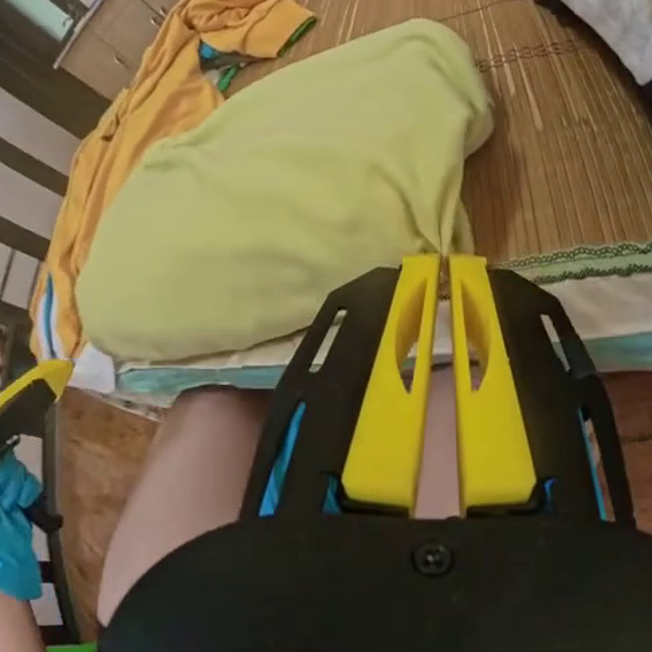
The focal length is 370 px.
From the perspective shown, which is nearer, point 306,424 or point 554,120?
point 306,424

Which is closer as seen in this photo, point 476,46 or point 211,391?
point 476,46

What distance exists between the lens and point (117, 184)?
0.508 m

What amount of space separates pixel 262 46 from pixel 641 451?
2.834 ft

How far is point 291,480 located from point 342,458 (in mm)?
10

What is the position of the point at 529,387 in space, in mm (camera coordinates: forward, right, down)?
(70, 41, 14)

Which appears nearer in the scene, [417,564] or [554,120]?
[417,564]

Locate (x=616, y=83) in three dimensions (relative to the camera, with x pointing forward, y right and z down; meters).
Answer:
(0.156, 0.180, -0.153)

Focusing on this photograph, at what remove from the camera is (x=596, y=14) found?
113mm

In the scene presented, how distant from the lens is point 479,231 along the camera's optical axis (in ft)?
0.645

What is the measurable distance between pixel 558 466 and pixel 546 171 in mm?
186

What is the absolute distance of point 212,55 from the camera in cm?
47.3

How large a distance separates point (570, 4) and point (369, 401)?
9.74 inches

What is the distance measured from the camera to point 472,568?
0.046 meters

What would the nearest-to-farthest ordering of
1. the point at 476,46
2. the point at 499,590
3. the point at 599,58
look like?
the point at 499,590
the point at 599,58
the point at 476,46

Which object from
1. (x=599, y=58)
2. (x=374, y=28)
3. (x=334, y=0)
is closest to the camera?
(x=599, y=58)

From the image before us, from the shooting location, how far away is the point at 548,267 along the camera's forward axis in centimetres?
16.7

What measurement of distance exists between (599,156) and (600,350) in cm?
11.3

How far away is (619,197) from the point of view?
0.149m

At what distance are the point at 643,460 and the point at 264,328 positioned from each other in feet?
2.119

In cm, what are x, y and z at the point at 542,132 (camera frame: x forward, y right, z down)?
(18.3, 12.9, -11.8)

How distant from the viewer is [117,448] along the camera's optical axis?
1.627m

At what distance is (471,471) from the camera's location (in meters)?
0.062
